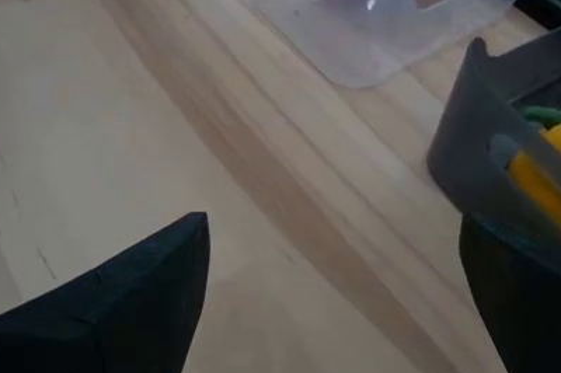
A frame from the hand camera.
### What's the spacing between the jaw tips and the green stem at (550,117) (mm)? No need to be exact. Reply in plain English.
About 174 mm.

